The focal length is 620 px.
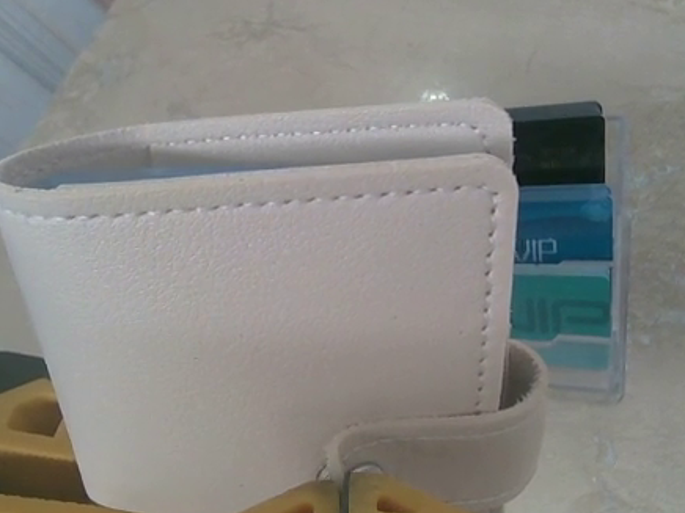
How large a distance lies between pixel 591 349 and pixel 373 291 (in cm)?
22.0

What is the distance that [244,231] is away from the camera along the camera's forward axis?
7.7 cm

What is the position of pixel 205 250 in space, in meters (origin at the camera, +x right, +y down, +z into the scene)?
(-0.017, -0.001, 0.079)

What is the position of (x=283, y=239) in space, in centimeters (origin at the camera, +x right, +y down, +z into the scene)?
(-0.7, -0.2, 7.7)

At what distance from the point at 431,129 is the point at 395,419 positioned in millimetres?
43

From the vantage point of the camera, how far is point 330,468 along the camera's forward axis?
9.1cm

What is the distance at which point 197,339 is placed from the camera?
86 millimetres

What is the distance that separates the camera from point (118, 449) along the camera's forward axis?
0.330 feet

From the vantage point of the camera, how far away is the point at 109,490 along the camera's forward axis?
108mm

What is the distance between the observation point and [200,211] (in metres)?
0.08

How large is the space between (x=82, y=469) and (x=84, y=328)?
0.121 feet

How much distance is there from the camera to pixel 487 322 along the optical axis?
82 millimetres

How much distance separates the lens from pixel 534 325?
0.29 m

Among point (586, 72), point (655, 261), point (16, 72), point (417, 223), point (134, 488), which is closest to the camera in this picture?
point (417, 223)

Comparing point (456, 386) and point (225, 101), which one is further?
point (225, 101)

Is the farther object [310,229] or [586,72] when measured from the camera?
[586,72]

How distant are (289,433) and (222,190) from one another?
0.130 ft

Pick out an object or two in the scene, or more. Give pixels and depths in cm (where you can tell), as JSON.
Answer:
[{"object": "card holder", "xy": [271, 305], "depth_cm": 8.2}, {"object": "clear stand", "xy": [613, 375]}]
